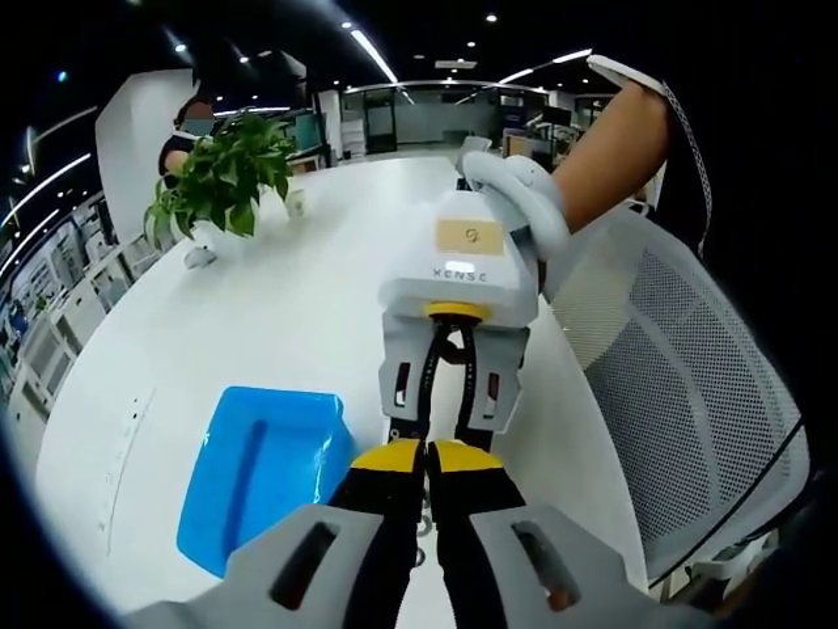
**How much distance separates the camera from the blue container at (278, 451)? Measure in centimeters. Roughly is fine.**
Roughly 21 centimeters from the viewpoint.

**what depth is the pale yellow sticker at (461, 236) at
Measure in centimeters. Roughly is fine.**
The pale yellow sticker at (461, 236) sits about 10 centimeters away.

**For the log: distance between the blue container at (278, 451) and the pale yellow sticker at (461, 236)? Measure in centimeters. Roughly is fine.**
Just about 24 centimeters.

